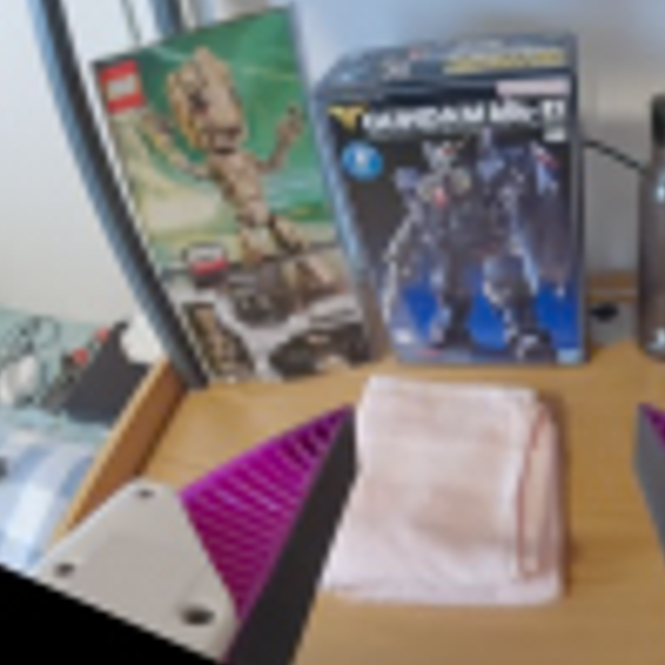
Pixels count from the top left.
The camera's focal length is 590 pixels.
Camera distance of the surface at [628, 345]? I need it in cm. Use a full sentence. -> The surface at [628, 345] has a depth from the camera of 54.3 cm.
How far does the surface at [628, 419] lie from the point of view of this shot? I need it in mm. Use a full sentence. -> The surface at [628, 419] sits 480 mm from the camera.
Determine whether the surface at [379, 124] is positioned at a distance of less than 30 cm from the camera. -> Nope
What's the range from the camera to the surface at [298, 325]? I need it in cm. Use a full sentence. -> From the lens, the surface at [298, 325] is about 60.4 cm away.
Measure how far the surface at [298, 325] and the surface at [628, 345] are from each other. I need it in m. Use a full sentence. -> Taking depth into account, the surface at [298, 325] and the surface at [628, 345] are 0.334 m apart.
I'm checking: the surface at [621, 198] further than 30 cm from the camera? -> Yep
